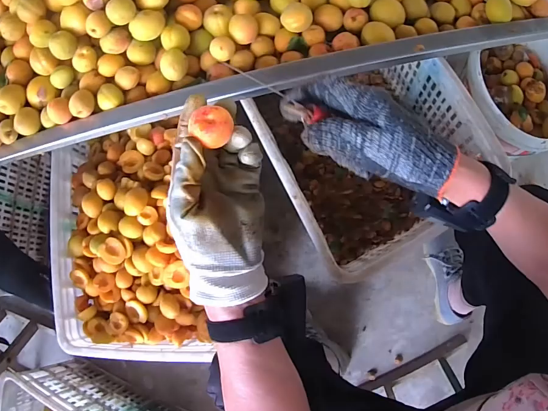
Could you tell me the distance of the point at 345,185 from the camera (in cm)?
78.4

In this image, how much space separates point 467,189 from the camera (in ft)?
0.887

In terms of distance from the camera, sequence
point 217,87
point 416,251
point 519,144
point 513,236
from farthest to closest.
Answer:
1. point 416,251
2. point 519,144
3. point 217,87
4. point 513,236

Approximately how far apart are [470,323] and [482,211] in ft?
1.939

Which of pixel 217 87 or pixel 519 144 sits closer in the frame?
pixel 217 87

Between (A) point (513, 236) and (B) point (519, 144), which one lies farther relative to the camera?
(B) point (519, 144)

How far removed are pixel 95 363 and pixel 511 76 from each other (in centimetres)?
111.7

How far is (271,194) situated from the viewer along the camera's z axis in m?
0.854

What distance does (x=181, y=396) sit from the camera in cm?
79.6

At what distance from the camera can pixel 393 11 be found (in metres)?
0.427

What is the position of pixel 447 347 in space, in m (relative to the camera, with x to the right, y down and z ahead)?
(0.389, 0.327, 0.734)

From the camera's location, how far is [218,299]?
0.304 metres

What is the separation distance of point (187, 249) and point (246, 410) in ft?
0.532

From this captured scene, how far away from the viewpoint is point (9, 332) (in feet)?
2.723

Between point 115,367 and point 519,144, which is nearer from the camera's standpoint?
point 519,144

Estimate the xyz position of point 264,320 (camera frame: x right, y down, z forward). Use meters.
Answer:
(-0.007, 0.101, 0.319)

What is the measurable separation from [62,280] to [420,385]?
2.536 ft

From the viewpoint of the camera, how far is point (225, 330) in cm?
31.7

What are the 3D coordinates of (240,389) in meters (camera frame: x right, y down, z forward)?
(-0.026, 0.169, 0.311)

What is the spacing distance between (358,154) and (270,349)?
187 mm

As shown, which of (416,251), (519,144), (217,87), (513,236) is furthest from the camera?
(416,251)

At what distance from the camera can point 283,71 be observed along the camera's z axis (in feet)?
1.321

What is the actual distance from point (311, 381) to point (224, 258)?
0.577 feet
